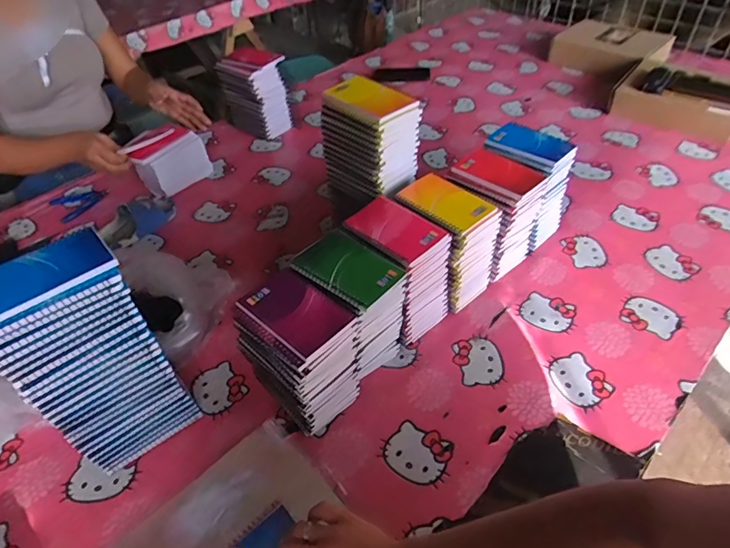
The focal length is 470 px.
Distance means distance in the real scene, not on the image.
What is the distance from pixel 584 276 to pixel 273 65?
0.837 m

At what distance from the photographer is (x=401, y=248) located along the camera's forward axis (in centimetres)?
62.5

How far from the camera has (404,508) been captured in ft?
1.842

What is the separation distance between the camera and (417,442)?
619 millimetres

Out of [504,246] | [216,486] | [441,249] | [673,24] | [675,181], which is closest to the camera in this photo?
[216,486]

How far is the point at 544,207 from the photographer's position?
32.24 inches

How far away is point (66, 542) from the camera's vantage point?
1.836 ft

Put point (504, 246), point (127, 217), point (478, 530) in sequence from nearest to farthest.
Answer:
point (478, 530) → point (504, 246) → point (127, 217)

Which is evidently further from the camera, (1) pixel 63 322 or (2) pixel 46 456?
(2) pixel 46 456

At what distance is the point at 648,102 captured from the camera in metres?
1.248

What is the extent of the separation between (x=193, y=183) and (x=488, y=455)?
2.801ft

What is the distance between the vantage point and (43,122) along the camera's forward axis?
40.88 inches

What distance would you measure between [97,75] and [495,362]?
1092 mm

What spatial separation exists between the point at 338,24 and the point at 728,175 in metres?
2.045

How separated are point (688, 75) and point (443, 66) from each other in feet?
2.291

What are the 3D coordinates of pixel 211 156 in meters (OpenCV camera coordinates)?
(-0.381, -0.290, 1.168)

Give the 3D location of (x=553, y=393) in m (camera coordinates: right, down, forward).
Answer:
(0.265, 0.168, 0.663)

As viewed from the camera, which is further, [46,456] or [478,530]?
[46,456]

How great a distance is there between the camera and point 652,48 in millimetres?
1533

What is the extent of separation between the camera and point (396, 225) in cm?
66.1

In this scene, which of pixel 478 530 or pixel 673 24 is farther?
pixel 673 24

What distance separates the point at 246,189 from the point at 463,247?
588 mm

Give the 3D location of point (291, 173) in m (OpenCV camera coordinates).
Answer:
(-0.173, -0.236, 1.105)
